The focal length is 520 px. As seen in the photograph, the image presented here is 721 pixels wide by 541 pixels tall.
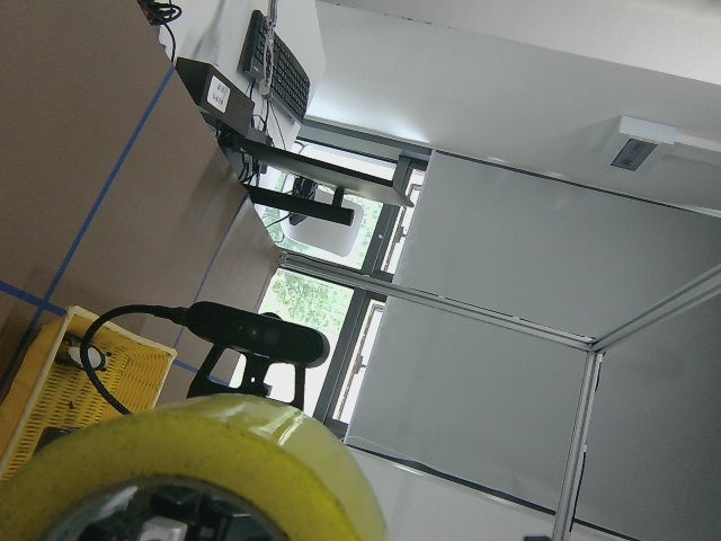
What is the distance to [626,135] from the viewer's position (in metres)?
2.395

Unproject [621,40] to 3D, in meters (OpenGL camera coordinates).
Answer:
(1.061, 0.947, -2.123)

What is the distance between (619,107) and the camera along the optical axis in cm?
233.5

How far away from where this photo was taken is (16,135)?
569 millimetres

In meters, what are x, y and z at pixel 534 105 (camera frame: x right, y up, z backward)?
(0.832, 0.800, -2.501)

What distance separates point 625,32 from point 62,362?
233.0cm

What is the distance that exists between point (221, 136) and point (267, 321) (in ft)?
3.071

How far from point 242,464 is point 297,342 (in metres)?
0.181

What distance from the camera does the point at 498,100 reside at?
254.8 centimetres

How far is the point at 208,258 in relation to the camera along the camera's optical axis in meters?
1.103

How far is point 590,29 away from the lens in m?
2.144

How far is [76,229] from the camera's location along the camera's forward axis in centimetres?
69.9

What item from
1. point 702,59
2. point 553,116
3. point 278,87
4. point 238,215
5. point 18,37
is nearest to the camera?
point 18,37

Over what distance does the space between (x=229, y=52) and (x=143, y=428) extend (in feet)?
3.793

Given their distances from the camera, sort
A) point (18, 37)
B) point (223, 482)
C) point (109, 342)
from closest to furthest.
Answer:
point (223, 482), point (18, 37), point (109, 342)

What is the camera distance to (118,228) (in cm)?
78.4

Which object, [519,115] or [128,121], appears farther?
[519,115]

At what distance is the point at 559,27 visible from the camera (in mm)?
2159

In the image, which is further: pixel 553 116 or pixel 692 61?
pixel 553 116

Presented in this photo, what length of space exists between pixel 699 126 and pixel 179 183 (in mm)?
2325

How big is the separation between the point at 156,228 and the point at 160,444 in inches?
31.88

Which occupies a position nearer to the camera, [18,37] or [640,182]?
[18,37]

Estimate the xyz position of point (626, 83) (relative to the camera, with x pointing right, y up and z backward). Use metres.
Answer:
(1.121, 0.794, -2.196)
